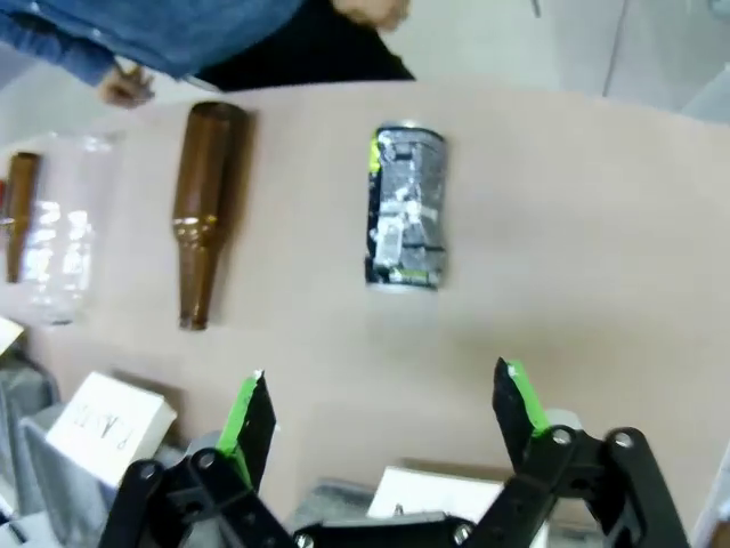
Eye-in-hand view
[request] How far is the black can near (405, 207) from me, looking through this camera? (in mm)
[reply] Roughly 268 millimetres.
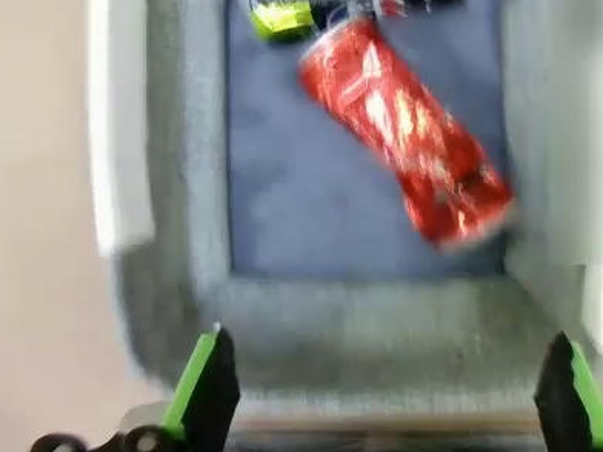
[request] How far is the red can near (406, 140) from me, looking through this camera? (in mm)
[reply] Roughly 263 millimetres.
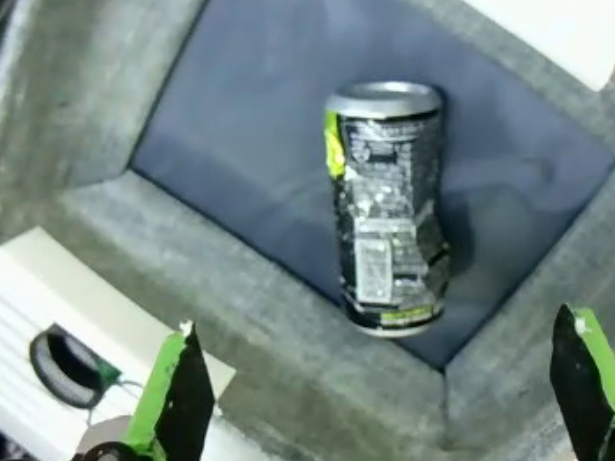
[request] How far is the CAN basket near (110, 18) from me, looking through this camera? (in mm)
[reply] Roughly 292 millimetres.
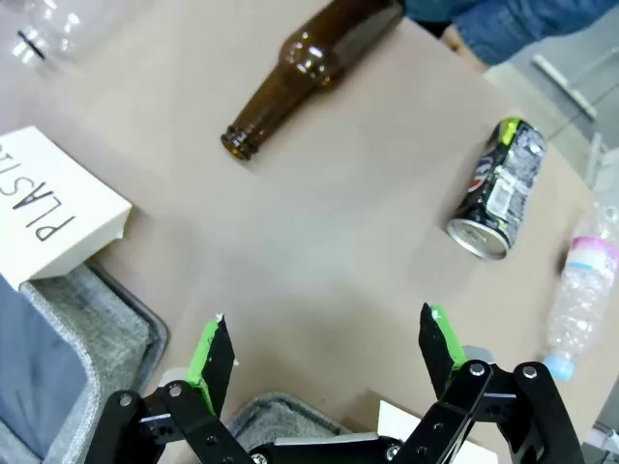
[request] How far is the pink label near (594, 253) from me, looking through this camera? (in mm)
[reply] Roughly 257 millimetres.
